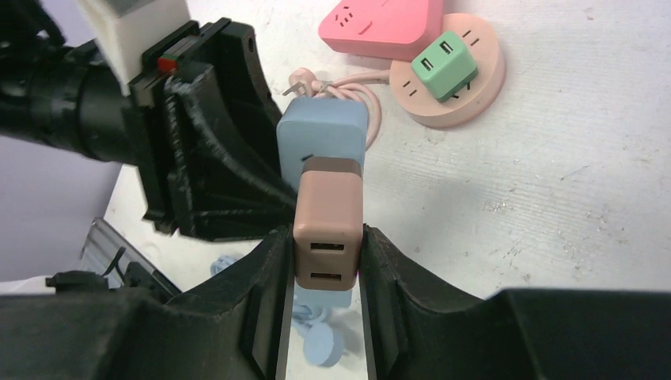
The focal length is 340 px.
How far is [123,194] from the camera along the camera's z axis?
2.164 ft

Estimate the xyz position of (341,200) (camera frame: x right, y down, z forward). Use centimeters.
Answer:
(0.3, 0.4, 13.2)

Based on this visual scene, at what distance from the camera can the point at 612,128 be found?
255 mm

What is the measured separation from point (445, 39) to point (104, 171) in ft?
2.29

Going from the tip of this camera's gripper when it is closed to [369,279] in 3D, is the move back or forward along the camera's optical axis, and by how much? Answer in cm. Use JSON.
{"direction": "back", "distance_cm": 3.5}

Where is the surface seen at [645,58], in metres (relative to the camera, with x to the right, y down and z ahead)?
(0.233, -0.098, 0.253)

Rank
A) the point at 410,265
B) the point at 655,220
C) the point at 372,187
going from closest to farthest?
the point at 410,265, the point at 655,220, the point at 372,187

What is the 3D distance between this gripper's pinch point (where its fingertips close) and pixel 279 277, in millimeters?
44

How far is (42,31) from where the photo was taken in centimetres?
17.3

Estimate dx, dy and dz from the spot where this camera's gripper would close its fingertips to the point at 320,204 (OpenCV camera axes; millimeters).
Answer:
(-2, -12, -19)

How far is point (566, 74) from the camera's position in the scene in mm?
279

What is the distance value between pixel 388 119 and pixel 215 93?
0.24 metres

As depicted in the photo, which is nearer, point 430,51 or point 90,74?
point 90,74

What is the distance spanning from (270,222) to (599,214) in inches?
9.37

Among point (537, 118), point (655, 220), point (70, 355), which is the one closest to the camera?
point (70, 355)

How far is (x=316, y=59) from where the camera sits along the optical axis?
0.44 metres

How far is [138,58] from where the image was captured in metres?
0.14

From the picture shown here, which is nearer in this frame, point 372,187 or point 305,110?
point 305,110

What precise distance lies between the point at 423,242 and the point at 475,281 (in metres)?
0.06

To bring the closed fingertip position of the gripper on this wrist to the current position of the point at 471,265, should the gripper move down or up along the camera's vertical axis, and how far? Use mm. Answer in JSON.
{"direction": "down", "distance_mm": 47}

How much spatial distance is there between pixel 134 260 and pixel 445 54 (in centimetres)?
57.8

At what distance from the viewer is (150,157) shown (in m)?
0.16

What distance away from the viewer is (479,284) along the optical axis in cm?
28.5

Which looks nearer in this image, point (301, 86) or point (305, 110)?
point (305, 110)

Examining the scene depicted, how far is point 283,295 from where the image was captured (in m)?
0.12

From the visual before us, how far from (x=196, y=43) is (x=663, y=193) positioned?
30.7cm

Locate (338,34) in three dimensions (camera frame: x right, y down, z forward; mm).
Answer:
(6, -160, 355)
